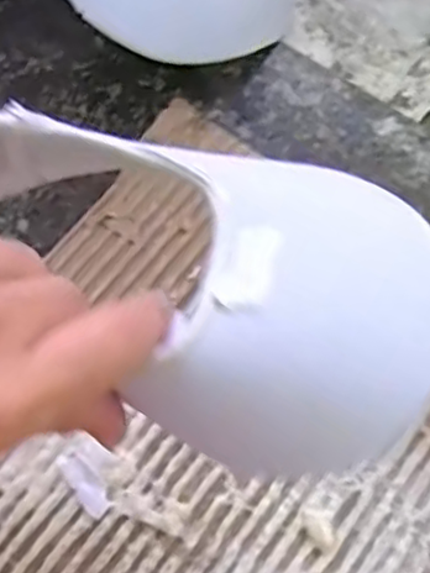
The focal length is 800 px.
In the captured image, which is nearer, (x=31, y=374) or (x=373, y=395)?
(x=31, y=374)

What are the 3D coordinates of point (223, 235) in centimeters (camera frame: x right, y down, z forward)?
(0.2, -1.5, 22.5)

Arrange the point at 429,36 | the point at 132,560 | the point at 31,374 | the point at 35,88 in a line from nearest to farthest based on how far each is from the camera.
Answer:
the point at 31,374, the point at 132,560, the point at 35,88, the point at 429,36

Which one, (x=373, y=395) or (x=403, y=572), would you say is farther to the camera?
(x=403, y=572)

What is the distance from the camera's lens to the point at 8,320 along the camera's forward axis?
0.573 feet

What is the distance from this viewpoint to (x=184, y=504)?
0.326 metres

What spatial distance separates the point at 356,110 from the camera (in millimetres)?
412

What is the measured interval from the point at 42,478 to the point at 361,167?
0.696 ft

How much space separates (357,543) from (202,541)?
6.1 cm

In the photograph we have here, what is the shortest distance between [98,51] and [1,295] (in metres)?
0.273

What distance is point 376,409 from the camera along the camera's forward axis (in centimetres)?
22.2

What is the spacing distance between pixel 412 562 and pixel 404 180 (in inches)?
6.94

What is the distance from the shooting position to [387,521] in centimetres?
32.8

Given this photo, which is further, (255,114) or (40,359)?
(255,114)

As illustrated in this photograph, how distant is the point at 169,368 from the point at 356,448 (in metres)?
0.056

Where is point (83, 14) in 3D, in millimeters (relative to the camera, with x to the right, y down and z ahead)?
(-63, -131, 373)

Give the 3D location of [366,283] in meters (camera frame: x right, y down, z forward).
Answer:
(0.042, -0.001, 0.226)

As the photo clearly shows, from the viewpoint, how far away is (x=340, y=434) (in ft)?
0.723

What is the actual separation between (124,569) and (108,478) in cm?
3.5

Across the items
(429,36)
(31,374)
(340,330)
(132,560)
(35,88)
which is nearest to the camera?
(31,374)

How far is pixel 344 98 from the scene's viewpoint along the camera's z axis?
41.5 cm

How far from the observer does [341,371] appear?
219 millimetres

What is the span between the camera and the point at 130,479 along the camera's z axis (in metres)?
0.327
